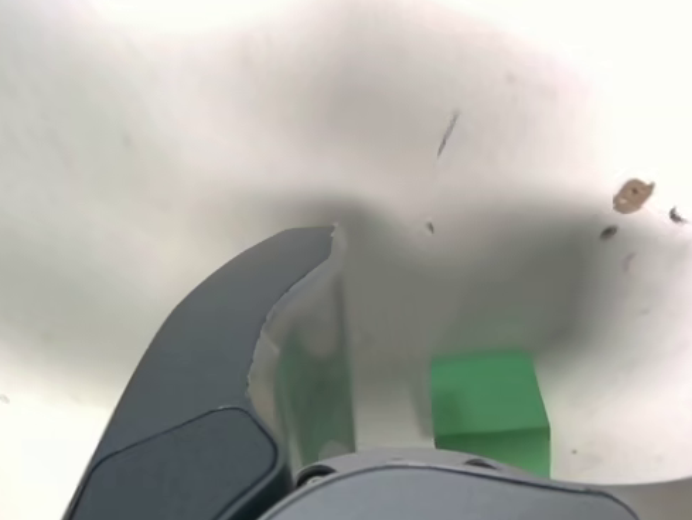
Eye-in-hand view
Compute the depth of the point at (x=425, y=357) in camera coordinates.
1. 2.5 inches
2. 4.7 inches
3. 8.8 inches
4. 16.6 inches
3.
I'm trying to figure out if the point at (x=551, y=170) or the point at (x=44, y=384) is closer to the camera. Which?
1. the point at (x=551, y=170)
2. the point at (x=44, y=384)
1.
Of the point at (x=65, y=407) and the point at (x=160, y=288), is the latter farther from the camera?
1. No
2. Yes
1.
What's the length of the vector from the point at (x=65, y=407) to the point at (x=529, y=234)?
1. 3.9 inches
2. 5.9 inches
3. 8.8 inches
3.
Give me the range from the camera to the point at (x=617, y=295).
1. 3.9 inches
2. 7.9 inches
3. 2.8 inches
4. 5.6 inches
2.
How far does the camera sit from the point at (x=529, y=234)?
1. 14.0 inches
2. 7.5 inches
2.
